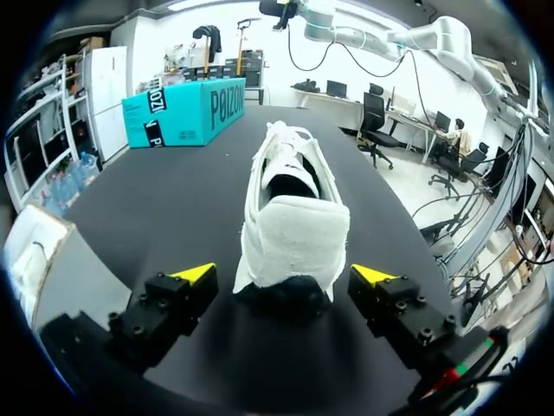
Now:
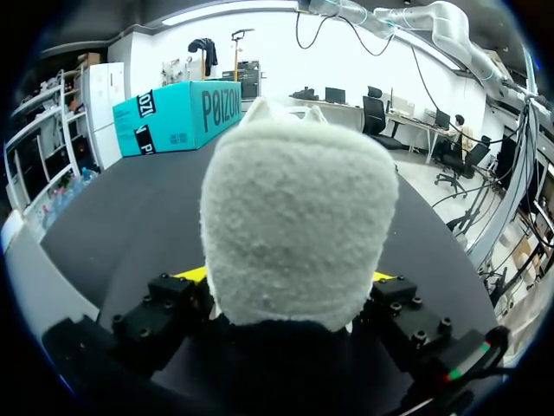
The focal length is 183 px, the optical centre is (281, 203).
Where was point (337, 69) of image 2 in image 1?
[340, 64]
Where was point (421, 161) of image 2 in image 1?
[417, 160]
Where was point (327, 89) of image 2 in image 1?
[329, 82]
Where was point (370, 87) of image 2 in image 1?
[371, 84]
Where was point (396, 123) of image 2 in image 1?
[395, 121]
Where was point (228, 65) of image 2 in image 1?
[231, 53]
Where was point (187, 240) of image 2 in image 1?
[206, 231]
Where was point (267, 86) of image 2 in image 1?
[269, 75]
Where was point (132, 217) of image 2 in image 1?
[152, 210]
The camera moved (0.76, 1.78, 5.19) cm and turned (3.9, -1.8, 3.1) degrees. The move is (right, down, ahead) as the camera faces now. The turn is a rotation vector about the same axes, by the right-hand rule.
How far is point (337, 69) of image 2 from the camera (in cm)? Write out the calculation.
In image 1: (340, 64)
Lens distortion: too large to triangulate
Estimated depth ≈ 233.6 cm
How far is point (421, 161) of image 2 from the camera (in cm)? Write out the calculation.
In image 1: (417, 160)
Lens distortion: too large to triangulate
Estimated depth ≈ 266.2 cm
